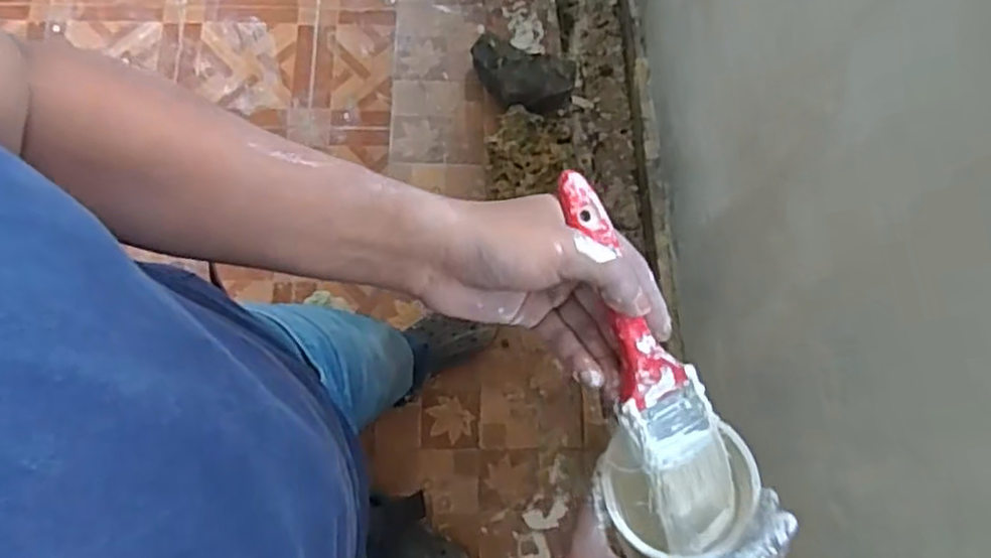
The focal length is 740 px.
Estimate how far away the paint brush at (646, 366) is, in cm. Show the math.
Edges: (558, 182), (701, 450)
True size parallel to the image plane ~ 16.4 cm
Size in the image = sqrt((701 - 558)**2 + (450 - 182)**2) = 304 px
Depth = focal length * true size / size in the image = 740 * 16.4 / 304 = 39.9 cm
